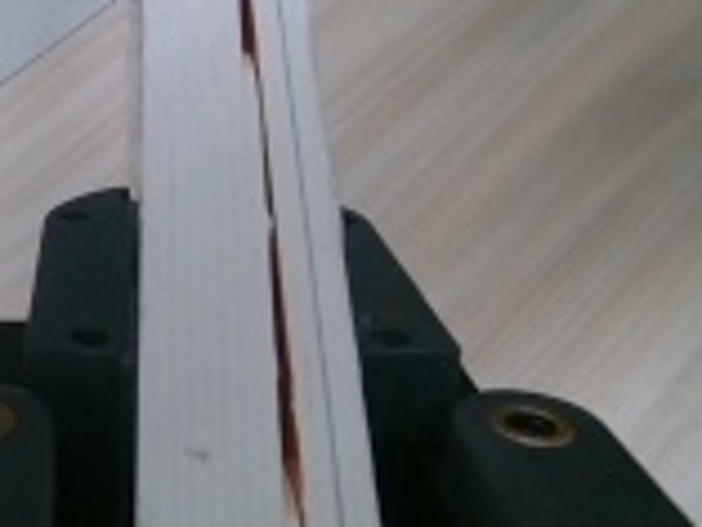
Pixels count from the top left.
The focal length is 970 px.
<question>From the camera's point of view, which is nearer: pixel 118,256 or pixel 73,167?</question>
<answer>Pixel 118,256.</answer>
<question>Which one is closer up, pixel 127,234 or pixel 467,42?</question>
<answer>Pixel 127,234.</answer>
<question>For this image, determine the depth of pixel 458,46. Use centimeters.</question>
<answer>~32.5 cm.</answer>
<question>How far are pixel 127,234 and pixel 274,149 from each other in centimeters?</question>
<answer>~2.0 cm.</answer>
<question>From where this photo was taken, how far away is pixel 368,350 in centimeters?</question>
<answer>~8.6 cm.</answer>
